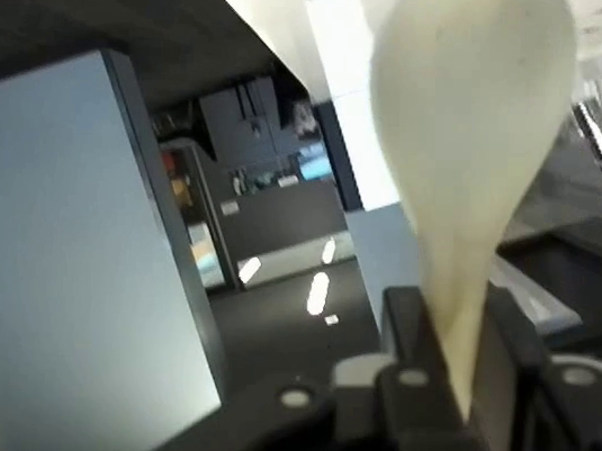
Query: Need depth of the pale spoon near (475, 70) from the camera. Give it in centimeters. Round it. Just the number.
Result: 15
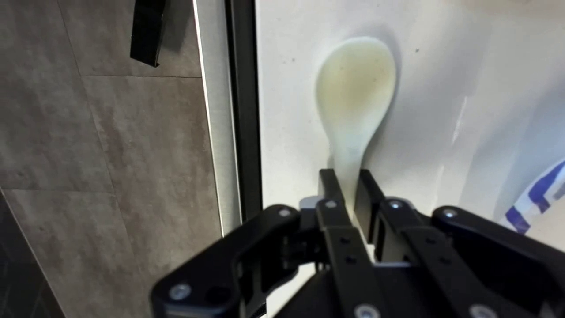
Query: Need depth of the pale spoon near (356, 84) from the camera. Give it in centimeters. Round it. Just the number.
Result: 15
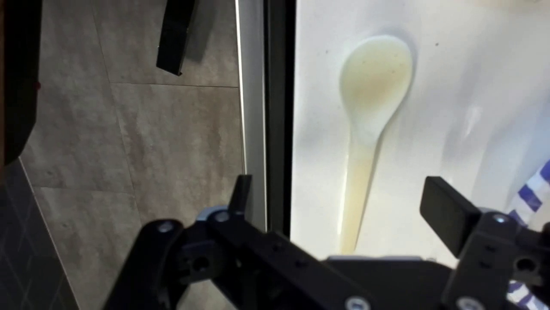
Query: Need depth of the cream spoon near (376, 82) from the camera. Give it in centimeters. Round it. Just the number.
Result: 17
